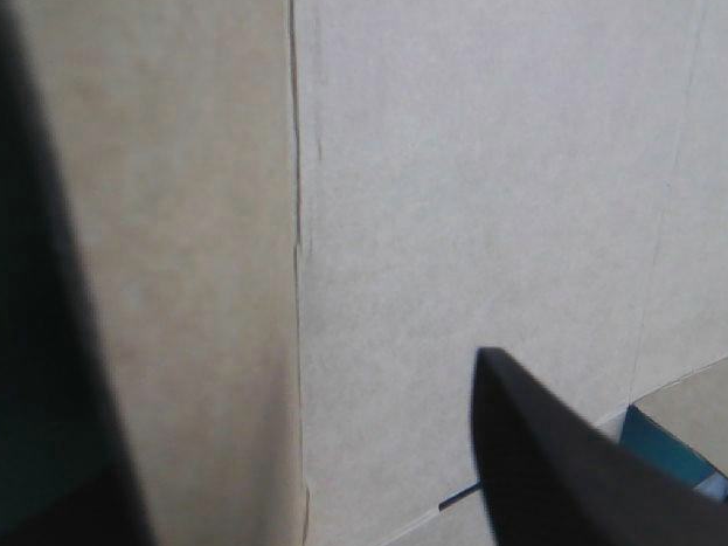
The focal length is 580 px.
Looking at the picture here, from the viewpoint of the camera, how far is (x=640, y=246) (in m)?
0.25

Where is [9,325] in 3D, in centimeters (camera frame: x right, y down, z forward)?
(-6.9, 1.0, 11.3)

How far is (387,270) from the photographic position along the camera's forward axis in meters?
0.17

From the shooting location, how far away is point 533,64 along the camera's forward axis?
0.594 feet

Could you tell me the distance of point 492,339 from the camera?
8.45 inches

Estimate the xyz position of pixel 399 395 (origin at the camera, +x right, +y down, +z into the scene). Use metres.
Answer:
(0.012, 0.041, 0.196)

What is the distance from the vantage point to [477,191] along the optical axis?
18.5 cm

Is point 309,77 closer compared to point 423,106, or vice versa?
point 309,77

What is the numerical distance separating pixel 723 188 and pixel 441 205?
0.18m

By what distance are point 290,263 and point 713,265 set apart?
0.24 meters

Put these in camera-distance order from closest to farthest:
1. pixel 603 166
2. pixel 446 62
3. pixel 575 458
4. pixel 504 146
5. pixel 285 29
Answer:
pixel 575 458
pixel 285 29
pixel 446 62
pixel 504 146
pixel 603 166

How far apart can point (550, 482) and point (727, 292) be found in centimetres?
29.5

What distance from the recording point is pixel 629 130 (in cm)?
22.1

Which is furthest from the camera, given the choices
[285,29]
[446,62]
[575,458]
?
[446,62]

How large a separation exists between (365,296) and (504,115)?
72 mm

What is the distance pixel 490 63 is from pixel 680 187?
0.13 m

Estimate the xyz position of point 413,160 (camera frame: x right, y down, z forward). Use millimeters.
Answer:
(14, -33, 166)

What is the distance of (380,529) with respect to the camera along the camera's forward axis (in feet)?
0.70

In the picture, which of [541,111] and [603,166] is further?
[603,166]

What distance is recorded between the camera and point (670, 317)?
288 mm

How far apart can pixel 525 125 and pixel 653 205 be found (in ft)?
0.31

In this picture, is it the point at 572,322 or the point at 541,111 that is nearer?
the point at 541,111

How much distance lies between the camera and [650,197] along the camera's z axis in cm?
24.4
